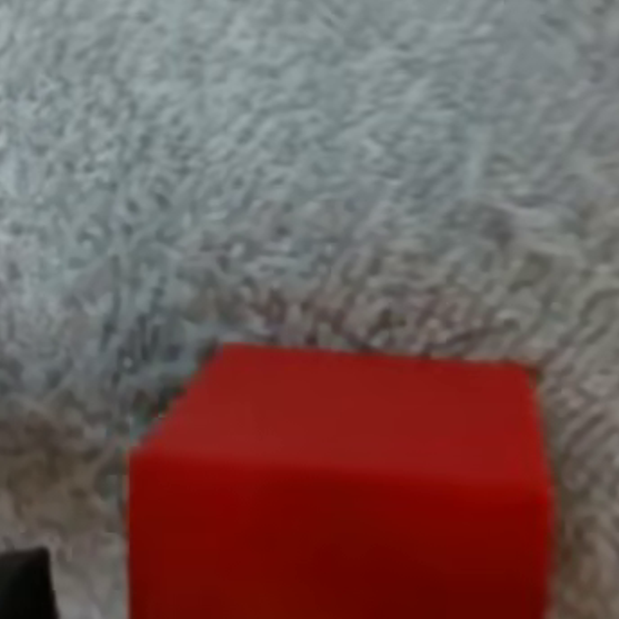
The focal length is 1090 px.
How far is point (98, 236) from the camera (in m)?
0.14
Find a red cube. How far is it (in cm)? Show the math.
Position in the image: (340, 511)
Opposite edges: (130, 525), (551, 525)
Size in pixels = 551 - 130 = 421 px
Actual size ≈ 3.9 cm
Distance from the camera = focal length * actual size / size in pixels = 1090 * 3.9 / 421 = 10.1 cm
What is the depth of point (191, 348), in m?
0.14
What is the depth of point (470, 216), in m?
0.14
